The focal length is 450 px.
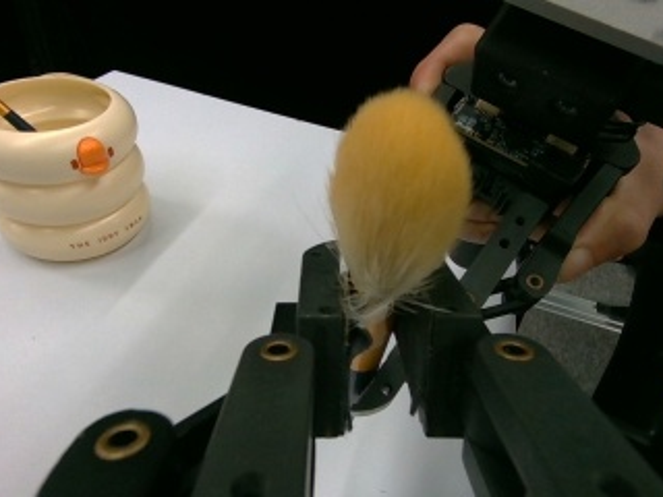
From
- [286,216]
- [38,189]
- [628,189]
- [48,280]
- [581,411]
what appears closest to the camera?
[581,411]

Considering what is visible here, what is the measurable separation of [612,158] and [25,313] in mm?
326

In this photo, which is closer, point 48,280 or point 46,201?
point 46,201

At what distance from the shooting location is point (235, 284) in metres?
0.322

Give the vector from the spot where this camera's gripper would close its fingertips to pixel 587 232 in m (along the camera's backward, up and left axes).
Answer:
(-0.035, 0.013, -0.075)

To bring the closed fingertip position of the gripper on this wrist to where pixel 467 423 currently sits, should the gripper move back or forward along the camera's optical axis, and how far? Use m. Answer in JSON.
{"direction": "back", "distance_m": 0.041}

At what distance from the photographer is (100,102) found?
316mm

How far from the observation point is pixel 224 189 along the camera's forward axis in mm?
401

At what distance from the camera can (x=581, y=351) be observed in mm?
1031

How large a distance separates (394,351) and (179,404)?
16.8 centimetres

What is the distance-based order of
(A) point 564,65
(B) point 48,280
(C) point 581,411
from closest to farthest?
(C) point 581,411 < (A) point 564,65 < (B) point 48,280

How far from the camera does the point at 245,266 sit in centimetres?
33.7

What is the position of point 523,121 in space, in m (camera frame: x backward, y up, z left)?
(-0.157, 0.045, -0.067)

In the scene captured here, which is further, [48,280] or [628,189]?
[48,280]

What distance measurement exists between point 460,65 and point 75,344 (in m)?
0.262

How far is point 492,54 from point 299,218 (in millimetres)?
259

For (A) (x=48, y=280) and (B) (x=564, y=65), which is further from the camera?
(A) (x=48, y=280)

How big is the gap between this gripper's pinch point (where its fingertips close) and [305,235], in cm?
25.8

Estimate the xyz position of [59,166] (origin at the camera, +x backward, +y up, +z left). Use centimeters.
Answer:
(-26.2, 4.8, 16.0)

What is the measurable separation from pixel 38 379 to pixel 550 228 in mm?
272

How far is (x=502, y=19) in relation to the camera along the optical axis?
13.6 cm

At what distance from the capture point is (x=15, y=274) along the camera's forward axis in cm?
30.4

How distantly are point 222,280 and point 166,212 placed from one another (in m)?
0.091

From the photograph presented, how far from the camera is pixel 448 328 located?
73 millimetres

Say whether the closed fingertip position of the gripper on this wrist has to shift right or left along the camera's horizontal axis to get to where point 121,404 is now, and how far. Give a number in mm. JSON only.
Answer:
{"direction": "left", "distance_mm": 126}

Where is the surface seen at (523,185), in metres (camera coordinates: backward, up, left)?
(-0.159, 0.022, -0.068)

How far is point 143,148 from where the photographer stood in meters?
0.434
